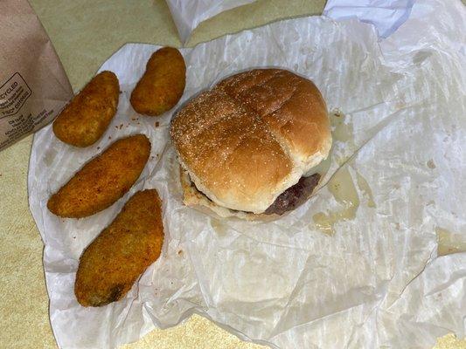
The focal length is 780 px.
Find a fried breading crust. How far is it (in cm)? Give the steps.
Location: (121, 251)
Endpoints: (83, 305), (158, 197)
Span in pixels = sqrt((158 - 83)**2 + (305 - 197)**2) = 131 px
Physical span ~ 8.7 cm
Distance from the camera = focal length * physical span / span in pixels = 780 * 8.7 / 131 = 51.8 cm
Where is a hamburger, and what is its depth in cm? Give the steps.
Location: (253, 144)
Endpoints: (183, 189), (321, 97)
Span in pixels = sqrt((321 - 183)**2 + (189 - 97)**2) = 166 px
Physical span ~ 10.6 cm
Distance from the camera = focal length * physical span / span in pixels = 780 * 10.6 / 166 = 49.8 cm
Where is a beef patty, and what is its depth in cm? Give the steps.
Location: (288, 195)
Endpoints: (202, 195), (312, 191)
Span in pixels = sqrt((312 - 202)**2 + (195 - 191)**2) = 110 px
Physical span ~ 7.3 cm
Distance from the camera = focal length * physical span / span in pixels = 780 * 7.3 / 110 = 51.8 cm
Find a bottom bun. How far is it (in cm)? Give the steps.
Location: (212, 206)
Endpoints: (181, 186), (273, 220)
Span in pixels = sqrt((273 - 181)**2 + (220 - 186)**2) = 98 px
Physical span ~ 6.6 cm
Distance from the camera = focal length * physical span / span in pixels = 780 * 6.6 / 98 = 52.5 cm
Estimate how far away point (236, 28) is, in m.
0.616
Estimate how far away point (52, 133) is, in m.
0.570
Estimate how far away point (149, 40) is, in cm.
61.6
